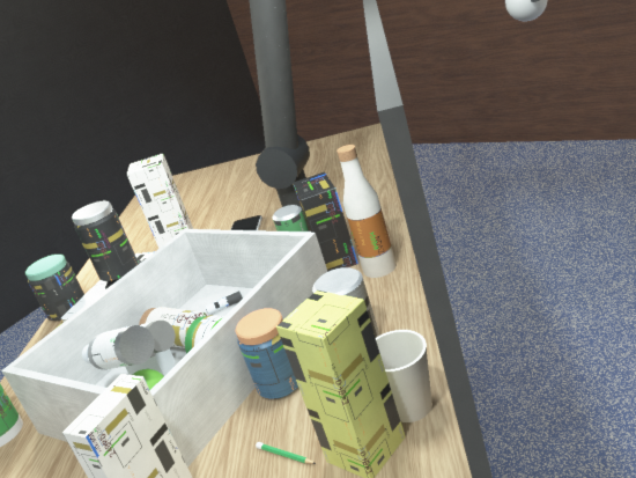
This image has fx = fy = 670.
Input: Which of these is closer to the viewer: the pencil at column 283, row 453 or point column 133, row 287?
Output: The pencil at column 283, row 453.
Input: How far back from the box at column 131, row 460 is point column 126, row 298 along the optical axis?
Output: ~0.395 m.
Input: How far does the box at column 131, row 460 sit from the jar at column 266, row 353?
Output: ~0.220 m.
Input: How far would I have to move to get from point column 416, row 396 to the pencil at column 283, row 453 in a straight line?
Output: ~0.179 m.
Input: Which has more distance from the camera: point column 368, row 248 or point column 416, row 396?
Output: Point column 368, row 248.
